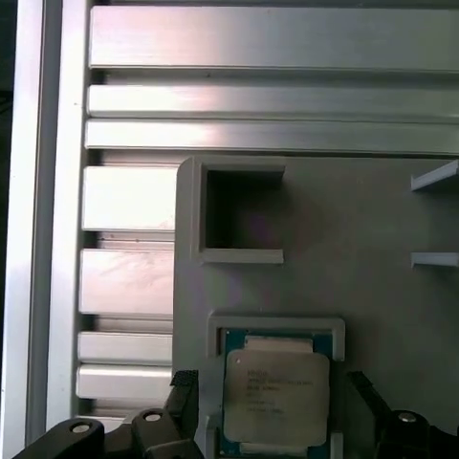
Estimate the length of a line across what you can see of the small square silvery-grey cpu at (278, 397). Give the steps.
True size ~ 4.2 cm
Edges: (225, 394), (328, 401)
Apparent size = sqrt((328 - 225)**2 + (401 - 394)**2) = 103 px
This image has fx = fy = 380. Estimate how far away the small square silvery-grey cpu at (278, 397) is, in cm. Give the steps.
Distance = focal length * true size / apparent size = 380 * 4.2 / 103 = 15.5 cm
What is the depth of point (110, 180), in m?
0.183
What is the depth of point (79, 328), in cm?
18.3
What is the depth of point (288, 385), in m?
0.155
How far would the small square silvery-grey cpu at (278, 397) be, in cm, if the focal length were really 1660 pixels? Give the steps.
Distance = focal length * true size / apparent size = 1660 * 4.2 / 103 = 67.7 cm
